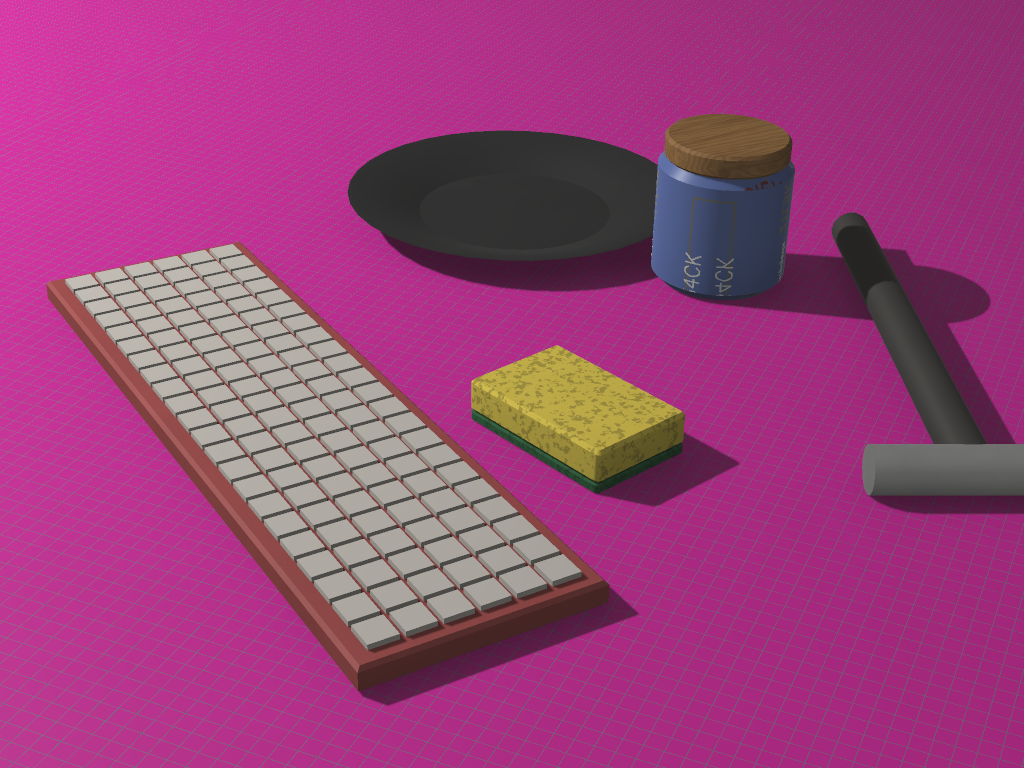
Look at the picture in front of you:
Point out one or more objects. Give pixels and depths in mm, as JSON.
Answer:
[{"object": "plate", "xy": [509, 195], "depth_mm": 1194}, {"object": "keyboard", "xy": [323, 465], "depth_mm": 848}]

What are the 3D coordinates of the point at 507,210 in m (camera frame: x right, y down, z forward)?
(-0.003, -0.122, 1.170)

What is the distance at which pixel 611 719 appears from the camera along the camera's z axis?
2.322 feet

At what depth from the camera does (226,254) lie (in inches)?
41.97

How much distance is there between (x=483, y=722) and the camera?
70.4 centimetres

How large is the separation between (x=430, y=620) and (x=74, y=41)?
3.052ft

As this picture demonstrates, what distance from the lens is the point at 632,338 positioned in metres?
1.01

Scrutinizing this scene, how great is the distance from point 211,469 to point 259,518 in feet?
0.18

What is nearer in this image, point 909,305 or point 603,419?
point 603,419

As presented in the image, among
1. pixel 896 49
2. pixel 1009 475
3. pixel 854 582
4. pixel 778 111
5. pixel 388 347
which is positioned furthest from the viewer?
pixel 896 49

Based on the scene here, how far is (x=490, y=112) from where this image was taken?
4.445 feet

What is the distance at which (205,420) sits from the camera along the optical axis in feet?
2.90

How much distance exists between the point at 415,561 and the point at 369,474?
8.0 centimetres

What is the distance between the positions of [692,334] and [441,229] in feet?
0.70

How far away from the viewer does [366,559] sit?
777 mm

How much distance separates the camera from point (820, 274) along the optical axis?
109.9cm

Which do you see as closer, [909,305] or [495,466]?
[495,466]

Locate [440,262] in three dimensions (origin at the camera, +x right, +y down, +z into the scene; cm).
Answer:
(-4.7, -8.1, 110.2)
